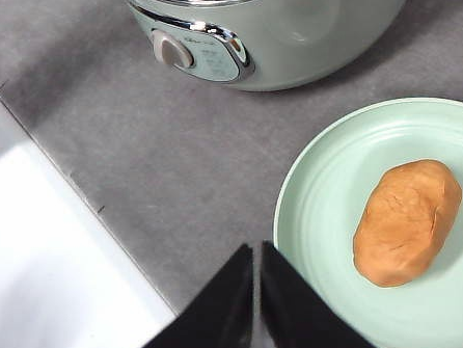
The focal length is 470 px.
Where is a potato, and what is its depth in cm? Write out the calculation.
Position in the image: (410, 210)
Endpoints: (376, 284), (434, 160)
Apparent size = √((434 - 376)² + (284 - 160)²) = 137 px
Real size ≈ 9.1 cm
Distance = focal length · real size / apparent size = 470 · 9.1 / 137 = 31.2 cm
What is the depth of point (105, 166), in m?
0.453
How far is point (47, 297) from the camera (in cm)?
41.3
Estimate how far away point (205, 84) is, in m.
0.456
